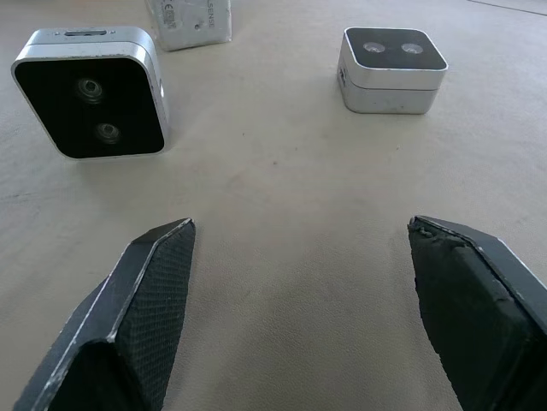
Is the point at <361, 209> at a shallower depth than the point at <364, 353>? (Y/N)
N
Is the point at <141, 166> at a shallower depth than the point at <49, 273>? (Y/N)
N
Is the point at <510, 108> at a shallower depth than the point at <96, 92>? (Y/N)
N
